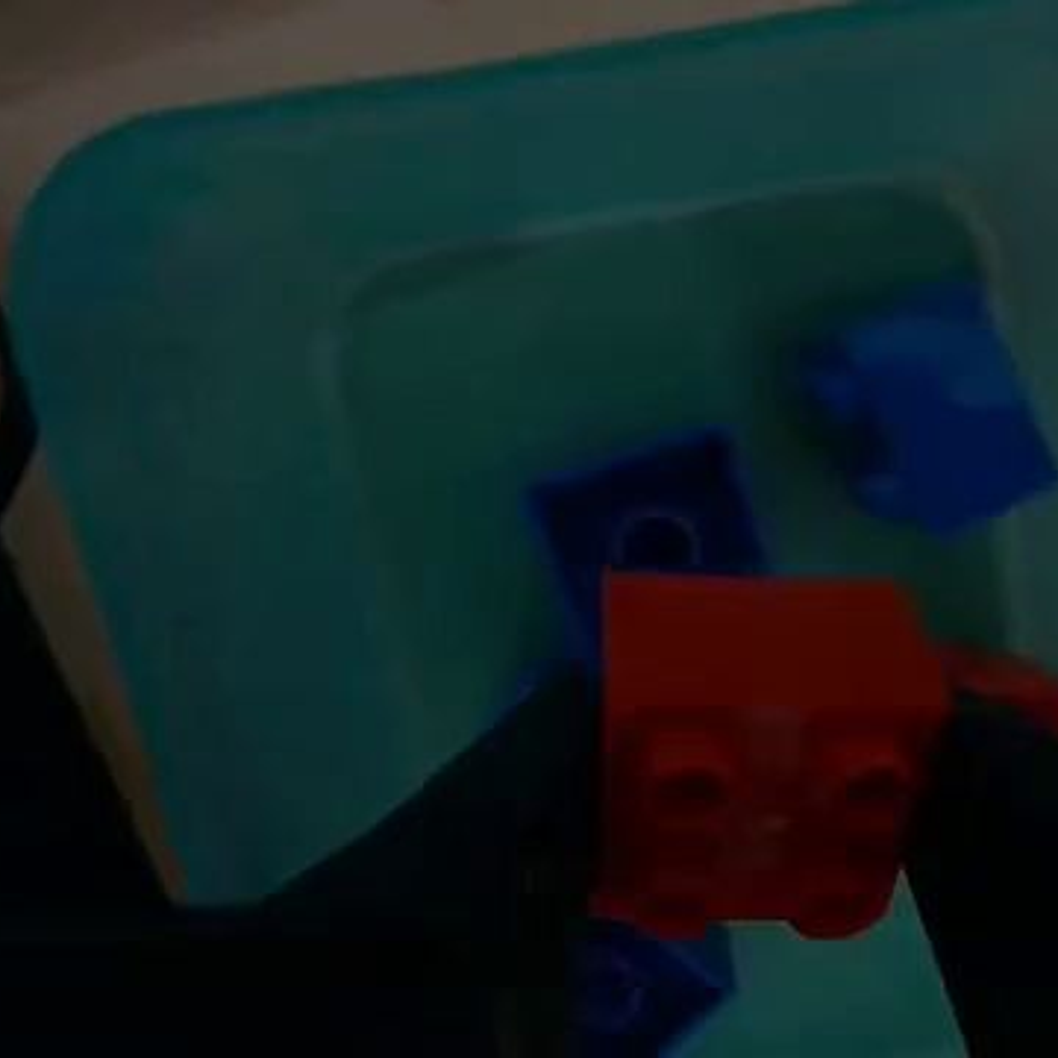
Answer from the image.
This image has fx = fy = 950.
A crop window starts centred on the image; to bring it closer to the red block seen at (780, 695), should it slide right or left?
right
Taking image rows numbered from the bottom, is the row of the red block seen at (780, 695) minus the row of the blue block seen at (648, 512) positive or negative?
negative
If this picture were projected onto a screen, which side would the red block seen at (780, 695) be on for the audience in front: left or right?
right
